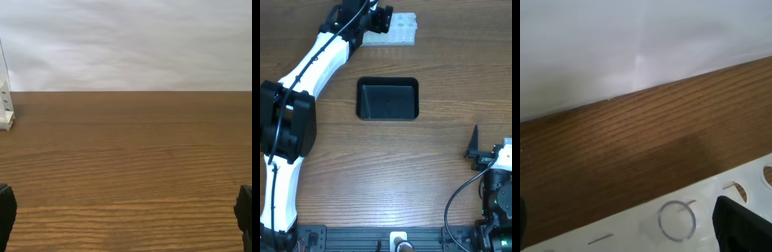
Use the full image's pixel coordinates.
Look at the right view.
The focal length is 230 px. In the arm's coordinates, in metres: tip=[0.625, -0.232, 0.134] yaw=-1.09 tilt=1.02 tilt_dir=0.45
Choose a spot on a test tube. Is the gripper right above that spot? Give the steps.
Test tube: pixel (677, 218)
Going straight down, the gripper lands at: (618, 225)
Error right in the picture ≈ 0.035 m
Error up in the picture ≈ 0.006 m
Picture right, in the arm's axes = (cos(yaw), sin(yaw)) = (cos(-1.09), sin(-1.09)) = (0.462, -0.887)
Picture up, in the arm's axes = (-sin(yaw), cos(yaw)) = (0.887, 0.462)
Move = error right · picture right + error up · picture up = 0.035 · (0.462, -0.887) + 0.006 · (0.887, 0.462) = (0.021, -0.028) m
New position = tip + move = (0.625, -0.232) + (0.021, -0.028) = (0.646, -0.260) m
Length of the move = √(0.021² + (-0.028)²) = 0.035 m
Lined up (within 0.02 m)? 0.035 ≥ 0.02, so no
